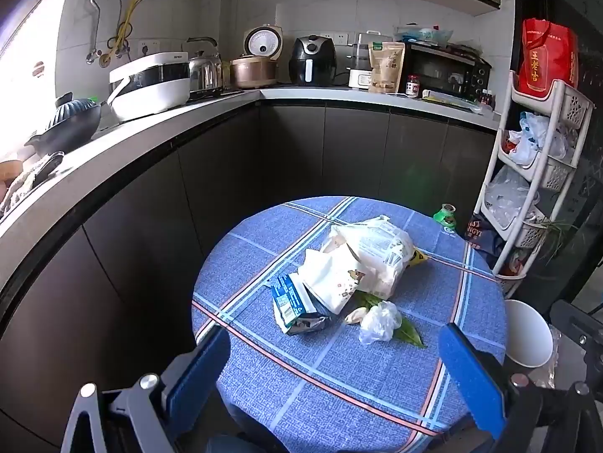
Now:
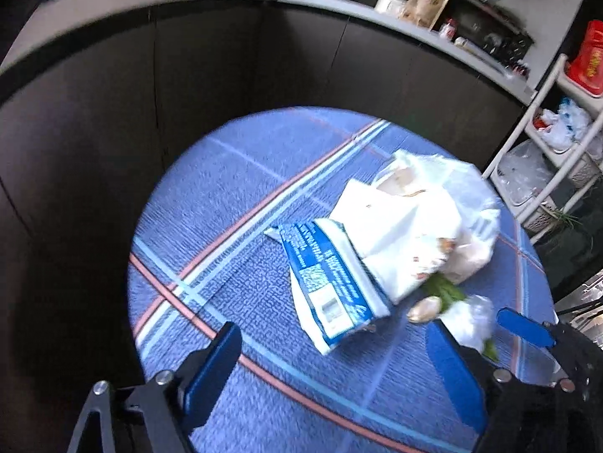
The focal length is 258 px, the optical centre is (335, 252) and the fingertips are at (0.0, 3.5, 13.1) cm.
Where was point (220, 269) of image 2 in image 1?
[241, 304]
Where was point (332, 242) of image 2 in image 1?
[293, 282]
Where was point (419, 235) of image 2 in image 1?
[336, 271]
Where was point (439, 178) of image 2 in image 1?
[357, 236]
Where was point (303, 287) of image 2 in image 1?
[278, 305]
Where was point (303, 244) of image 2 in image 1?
[279, 285]
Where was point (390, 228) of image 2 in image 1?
[320, 271]
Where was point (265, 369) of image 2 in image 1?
[262, 347]
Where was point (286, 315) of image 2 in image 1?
[274, 323]
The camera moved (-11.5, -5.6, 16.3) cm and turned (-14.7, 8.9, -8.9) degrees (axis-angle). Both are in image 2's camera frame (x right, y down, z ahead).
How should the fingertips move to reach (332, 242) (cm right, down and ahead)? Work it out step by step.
Match in image 1: (293, 282)
Lens distortion: small
Without the rotation = (293, 282) rotated by (14.7, -8.9, 8.9) degrees = (251, 205)
Parallax in x = 251 - 332 = -81 px
Pixels from centre = 251 - 335 = -84 px
Depth = (focal length × move right - pixels from centre × move ahead) / parallax = (258 × (-11.5) - (-84) × 16.3) / (-81) = (-2967 - (-1369.2)) / (-81) = -1597.8 / (-81) = 19.7 cm
Right of the camera = (x - centre x) × depth / focal length = (332 - 335) × 19.7 / 258 = -0.2 cm
Down from the camera = (y - centre y) × depth / focal length = (242 - 252) × 19.7 / 258 = -0.8 cm
Offset = (right, down, depth) - fingertips = (-0.2, -0.8, 19.7) - (0.0, 3.5, 13.1) = (-0.2, -4.3, 6.6) cm
Between the fingers? no
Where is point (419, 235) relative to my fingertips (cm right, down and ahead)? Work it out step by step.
Match in image 1: (336, 271)
Lens distortion: small
Without the rotation = (336, 271) rotated by (14.7, -8.9, 8.9) degrees = (297, 201)
Parallax in x = 297 - 419 = -122 px
Pixels from centre = 297 - 335 = -38 px
Depth = (focal length × move right - pixels from centre × move ahead) / parallax = (258 × (-11.5) - (-38) × 16.3) / (-122) = (-2967 - (-619.4)) / (-122) = -2347.6 / (-122) = 19.2 cm
Right of the camera ≈ 6.5 cm
Down from the camera ≈ -1.4 cm
Offset = (right, down, depth) - fingertips = (6.5, -1.4, 19.2) - (0.0, 3.5, 13.1) = (6.5, -4.9, 6.1) cm
Between the fingers? no
